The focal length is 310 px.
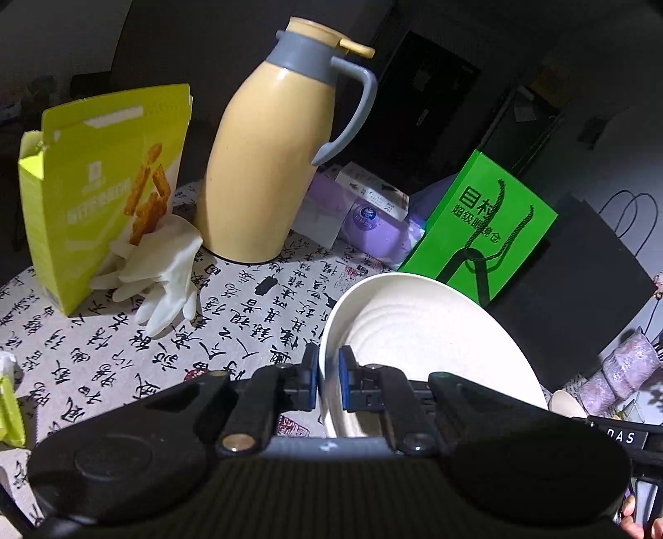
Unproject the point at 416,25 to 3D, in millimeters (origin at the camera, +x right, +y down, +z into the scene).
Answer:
(1168, -3407, 3062)

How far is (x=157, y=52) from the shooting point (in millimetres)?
1869

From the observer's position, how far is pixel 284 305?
1.278 ft

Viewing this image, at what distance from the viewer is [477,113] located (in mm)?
3181

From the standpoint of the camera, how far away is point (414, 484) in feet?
0.153

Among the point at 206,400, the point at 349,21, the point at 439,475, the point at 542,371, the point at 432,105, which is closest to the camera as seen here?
the point at 439,475

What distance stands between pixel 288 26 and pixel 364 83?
0.387ft

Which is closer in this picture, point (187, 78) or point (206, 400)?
point (206, 400)

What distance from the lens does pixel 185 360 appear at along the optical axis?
27.5cm

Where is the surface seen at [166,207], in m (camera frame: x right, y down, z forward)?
(-0.217, -0.091, 0.364)

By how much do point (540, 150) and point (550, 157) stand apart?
286mm

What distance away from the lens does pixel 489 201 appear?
449 millimetres

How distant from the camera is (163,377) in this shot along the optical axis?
0.249m

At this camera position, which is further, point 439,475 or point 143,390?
point 143,390

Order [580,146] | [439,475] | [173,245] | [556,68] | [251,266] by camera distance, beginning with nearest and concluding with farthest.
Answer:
[439,475], [173,245], [251,266], [580,146], [556,68]

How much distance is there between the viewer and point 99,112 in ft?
0.566

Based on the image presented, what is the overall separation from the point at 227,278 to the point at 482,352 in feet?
1.005

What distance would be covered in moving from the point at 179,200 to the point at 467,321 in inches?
17.83

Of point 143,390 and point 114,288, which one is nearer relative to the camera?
point 143,390

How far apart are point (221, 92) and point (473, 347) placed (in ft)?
9.674

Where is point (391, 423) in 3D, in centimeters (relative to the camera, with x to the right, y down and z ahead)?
(1.5, 3.6, 6.9)

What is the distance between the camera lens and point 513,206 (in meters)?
0.437

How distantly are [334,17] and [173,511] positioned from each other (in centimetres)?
286.3
